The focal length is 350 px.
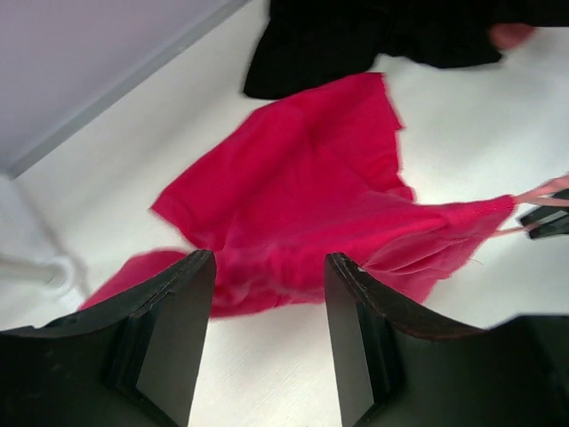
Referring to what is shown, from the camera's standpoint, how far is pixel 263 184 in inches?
19.85

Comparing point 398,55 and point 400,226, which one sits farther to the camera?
point 398,55

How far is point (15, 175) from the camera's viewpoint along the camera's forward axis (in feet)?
1.782

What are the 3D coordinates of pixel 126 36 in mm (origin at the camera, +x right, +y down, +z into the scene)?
(-237, -281, 529)

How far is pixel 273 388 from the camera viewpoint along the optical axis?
1.497 ft

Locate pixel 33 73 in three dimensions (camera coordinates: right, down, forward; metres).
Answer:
(-0.341, -0.200, 0.472)

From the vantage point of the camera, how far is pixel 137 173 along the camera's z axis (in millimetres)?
532

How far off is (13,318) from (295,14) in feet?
2.098

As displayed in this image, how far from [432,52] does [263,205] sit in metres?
0.362

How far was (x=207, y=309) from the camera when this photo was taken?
0.140m

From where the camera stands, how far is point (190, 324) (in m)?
0.115

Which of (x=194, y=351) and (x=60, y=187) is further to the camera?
(x=60, y=187)

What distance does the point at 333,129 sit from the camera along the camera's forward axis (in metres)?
0.521

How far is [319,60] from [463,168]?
0.912ft

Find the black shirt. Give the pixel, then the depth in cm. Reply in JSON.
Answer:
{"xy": [356, 36], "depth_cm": 55.0}

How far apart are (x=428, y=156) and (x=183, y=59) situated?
428mm

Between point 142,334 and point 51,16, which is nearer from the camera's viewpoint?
point 142,334

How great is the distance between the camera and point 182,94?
22.15 inches
